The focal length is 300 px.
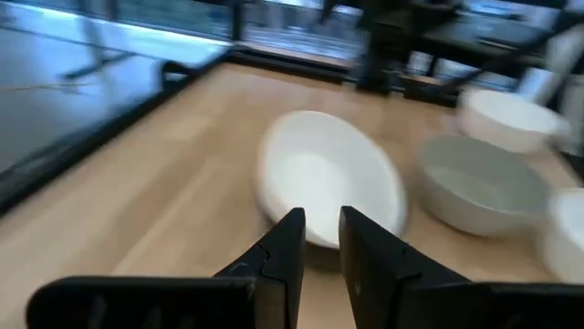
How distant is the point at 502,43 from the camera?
2.852 feet

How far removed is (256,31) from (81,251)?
9.340 ft

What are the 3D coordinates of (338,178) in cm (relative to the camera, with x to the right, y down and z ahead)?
(4.9, 1.3, 33.0)

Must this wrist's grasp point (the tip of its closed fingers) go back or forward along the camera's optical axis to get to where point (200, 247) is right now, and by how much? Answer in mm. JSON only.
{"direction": "forward", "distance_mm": 193}

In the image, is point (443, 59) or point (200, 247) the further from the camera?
point (443, 59)

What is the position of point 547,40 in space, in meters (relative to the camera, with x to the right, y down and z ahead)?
(0.508, -0.253, 0.586)

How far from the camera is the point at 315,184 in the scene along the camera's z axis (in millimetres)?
309

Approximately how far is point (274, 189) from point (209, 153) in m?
0.197

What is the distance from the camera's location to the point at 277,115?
0.529 metres

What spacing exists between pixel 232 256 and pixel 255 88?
15.60 inches

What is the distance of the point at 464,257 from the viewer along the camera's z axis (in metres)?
0.330

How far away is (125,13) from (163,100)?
3.153 metres

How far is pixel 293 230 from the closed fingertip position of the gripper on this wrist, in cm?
3.0

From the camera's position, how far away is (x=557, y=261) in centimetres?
30.8

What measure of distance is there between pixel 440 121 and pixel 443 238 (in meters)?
0.316

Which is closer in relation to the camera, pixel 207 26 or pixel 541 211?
pixel 541 211

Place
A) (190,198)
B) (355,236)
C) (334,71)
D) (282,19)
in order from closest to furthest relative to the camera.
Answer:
1. (355,236)
2. (190,198)
3. (334,71)
4. (282,19)

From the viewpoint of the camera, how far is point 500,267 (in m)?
0.325

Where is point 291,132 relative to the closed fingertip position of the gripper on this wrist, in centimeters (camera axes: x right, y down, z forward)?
(-1.3, -5.5, 20.2)

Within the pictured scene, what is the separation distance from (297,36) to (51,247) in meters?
2.831

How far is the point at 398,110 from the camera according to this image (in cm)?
60.0

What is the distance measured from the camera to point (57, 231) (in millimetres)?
297

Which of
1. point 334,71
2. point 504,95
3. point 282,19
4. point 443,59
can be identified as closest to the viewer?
point 504,95

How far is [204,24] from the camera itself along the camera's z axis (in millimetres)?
2945

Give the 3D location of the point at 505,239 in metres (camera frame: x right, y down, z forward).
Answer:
(0.257, 0.089, 0.357)

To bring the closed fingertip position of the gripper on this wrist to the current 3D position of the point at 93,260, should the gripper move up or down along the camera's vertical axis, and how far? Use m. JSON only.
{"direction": "down", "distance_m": 0.069}

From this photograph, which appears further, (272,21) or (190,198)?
(272,21)
